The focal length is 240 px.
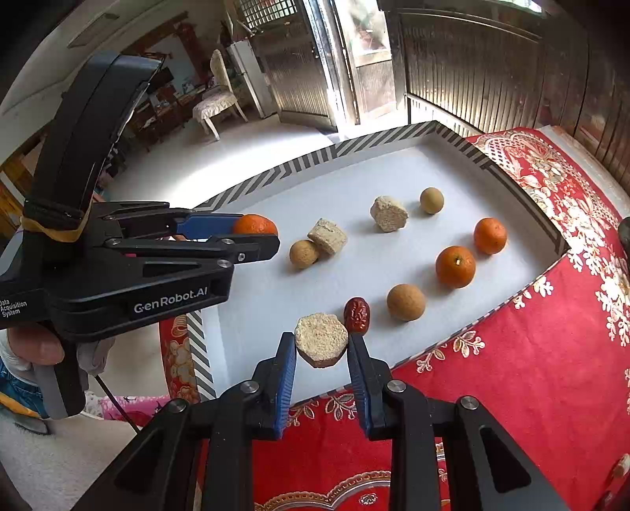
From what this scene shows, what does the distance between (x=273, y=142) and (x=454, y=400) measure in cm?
220.7

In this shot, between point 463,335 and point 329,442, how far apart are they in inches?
4.96

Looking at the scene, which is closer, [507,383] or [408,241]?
[507,383]

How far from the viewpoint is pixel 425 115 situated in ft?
2.636

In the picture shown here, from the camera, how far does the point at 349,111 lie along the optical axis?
1.626 metres

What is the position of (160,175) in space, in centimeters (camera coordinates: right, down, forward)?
(-183.8, -123.0, 223.4)

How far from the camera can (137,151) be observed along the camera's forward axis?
3.194 metres

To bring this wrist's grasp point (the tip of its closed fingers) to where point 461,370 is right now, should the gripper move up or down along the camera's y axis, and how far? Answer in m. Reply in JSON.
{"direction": "down", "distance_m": 0.030}

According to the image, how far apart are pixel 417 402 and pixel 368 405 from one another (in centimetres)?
1.7

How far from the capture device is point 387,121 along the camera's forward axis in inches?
67.53

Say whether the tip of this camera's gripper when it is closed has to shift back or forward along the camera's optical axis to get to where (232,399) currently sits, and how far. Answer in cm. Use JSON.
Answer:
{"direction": "back", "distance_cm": 6.0}

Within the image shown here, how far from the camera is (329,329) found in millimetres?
120

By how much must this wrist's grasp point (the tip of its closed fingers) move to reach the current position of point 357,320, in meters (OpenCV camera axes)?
(0.027, -0.008, 0.037)

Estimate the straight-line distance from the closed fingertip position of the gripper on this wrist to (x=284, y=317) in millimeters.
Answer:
72

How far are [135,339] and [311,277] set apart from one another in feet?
5.527

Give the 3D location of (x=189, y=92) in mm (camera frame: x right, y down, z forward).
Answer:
(-2381, -3517, 3074)

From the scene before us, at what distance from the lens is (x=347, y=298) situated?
19.2 centimetres

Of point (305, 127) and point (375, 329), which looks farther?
point (305, 127)

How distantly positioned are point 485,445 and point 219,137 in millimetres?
2989

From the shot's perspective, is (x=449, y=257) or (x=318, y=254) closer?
(x=449, y=257)

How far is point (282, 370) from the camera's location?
91mm

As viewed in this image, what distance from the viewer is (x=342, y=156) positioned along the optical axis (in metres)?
0.254

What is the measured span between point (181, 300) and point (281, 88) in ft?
7.846

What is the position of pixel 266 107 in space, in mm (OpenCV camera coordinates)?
(-543, -1867, 2120)

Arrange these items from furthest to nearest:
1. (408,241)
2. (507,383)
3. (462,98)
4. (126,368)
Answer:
(126,368), (462,98), (408,241), (507,383)

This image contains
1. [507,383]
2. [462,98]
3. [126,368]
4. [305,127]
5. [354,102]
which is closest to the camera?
[507,383]

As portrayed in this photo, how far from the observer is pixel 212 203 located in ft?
0.812
